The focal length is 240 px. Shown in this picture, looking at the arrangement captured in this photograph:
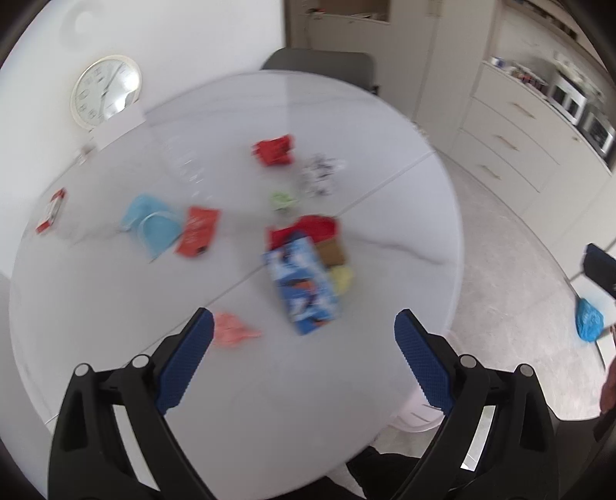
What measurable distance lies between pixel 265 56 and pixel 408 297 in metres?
1.055

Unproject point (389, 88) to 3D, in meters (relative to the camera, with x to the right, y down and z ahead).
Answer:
(0.733, -1.395, 1.607)

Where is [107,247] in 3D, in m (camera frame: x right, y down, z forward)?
(-0.349, -0.005, 0.317)

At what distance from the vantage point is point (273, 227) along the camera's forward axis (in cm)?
33.3

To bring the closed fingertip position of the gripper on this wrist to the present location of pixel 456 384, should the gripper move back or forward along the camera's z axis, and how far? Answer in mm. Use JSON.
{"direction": "back", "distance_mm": 71}

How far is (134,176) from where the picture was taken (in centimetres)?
41.4

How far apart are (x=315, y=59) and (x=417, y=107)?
1.278 metres

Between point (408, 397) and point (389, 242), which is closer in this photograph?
point (408, 397)

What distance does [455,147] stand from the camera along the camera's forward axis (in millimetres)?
1484

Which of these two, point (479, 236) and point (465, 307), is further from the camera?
point (479, 236)

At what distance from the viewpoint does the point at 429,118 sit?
1.510m

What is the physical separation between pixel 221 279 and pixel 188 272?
0.170 feet

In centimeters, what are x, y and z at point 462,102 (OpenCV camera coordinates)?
(115.5, -107.3, 118.6)

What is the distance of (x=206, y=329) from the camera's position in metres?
0.101

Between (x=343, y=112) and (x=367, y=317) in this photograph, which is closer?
(x=367, y=317)

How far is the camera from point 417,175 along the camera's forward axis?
396 mm

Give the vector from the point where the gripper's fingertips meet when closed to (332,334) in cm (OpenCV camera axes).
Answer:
(3.3, 6.0, 12.6)

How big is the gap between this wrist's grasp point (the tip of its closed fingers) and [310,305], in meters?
0.104

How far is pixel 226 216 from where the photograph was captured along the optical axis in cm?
34.3

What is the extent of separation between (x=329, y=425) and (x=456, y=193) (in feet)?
5.636

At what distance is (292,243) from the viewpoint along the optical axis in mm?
251

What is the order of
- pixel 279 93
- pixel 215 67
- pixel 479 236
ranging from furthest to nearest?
pixel 479 236
pixel 215 67
pixel 279 93

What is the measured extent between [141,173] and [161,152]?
0.237 ft

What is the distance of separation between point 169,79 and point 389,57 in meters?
1.721

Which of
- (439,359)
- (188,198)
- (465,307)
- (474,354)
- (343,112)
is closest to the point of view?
(439,359)

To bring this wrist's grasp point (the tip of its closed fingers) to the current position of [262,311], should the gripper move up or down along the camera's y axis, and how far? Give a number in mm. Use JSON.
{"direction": "down", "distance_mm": 37}

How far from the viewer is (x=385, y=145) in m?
0.442
